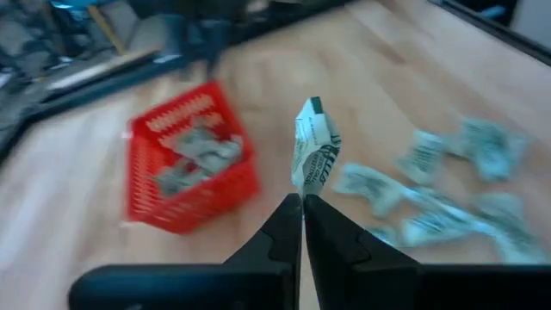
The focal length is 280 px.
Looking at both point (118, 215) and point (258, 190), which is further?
point (118, 215)

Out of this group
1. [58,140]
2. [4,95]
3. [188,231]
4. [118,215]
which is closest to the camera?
[188,231]

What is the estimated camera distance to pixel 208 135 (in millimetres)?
328

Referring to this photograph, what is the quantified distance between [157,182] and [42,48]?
14.934ft

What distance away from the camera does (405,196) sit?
216 mm

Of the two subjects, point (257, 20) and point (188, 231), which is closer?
point (188, 231)

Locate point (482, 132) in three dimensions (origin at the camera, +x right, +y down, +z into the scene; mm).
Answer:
(160, -20, 216)

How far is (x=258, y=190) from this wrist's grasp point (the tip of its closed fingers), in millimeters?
148

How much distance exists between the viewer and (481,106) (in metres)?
0.256

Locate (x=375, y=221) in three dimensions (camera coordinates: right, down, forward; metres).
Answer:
(0.075, 0.049, 0.214)

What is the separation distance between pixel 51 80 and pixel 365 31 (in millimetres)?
4080

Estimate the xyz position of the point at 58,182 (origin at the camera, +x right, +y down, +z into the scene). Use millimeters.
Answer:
(-296, 34, 373)

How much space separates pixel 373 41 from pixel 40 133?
0.577 m

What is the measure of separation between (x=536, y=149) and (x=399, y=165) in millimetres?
100

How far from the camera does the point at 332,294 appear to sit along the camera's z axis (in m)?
0.070

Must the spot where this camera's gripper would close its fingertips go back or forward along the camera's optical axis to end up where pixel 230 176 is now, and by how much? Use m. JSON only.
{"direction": "forward", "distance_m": 0.110}

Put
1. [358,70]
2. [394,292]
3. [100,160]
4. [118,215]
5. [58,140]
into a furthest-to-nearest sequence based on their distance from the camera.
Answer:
[58,140] > [100,160] > [358,70] > [118,215] > [394,292]

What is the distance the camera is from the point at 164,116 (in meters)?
0.319

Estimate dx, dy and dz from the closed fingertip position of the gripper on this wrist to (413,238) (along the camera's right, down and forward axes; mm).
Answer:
(83, 36, 81)

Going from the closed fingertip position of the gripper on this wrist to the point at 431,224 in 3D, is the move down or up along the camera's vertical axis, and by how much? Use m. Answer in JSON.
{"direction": "down", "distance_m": 0.025}

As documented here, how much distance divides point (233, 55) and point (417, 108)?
1.037ft

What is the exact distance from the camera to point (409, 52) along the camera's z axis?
341mm

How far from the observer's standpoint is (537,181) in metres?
0.198

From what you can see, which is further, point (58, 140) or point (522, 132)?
point (58, 140)

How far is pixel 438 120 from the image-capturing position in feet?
0.854

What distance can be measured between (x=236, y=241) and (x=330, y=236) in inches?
7.11

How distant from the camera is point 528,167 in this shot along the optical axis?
207mm
